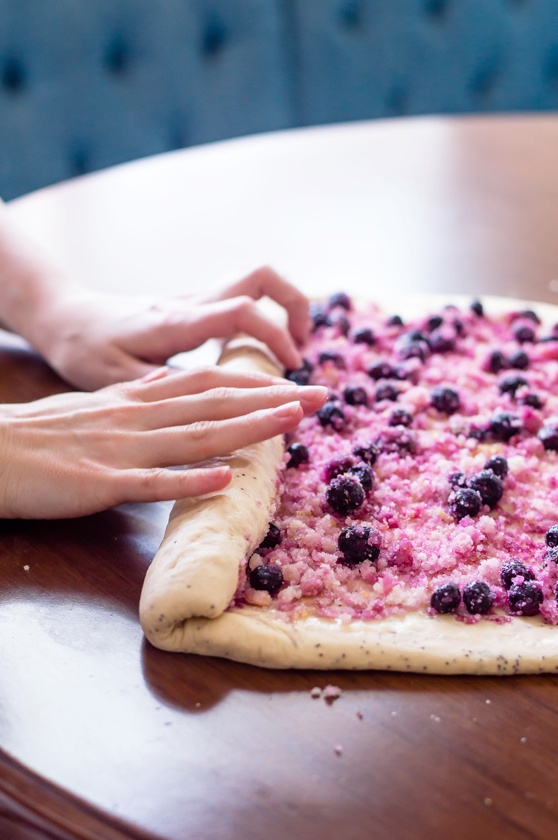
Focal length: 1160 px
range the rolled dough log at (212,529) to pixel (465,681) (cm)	12.3
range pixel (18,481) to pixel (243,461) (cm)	10.2
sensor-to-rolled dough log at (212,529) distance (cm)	49.7
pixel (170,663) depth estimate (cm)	47.9
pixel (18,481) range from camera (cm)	52.3
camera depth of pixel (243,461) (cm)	53.6
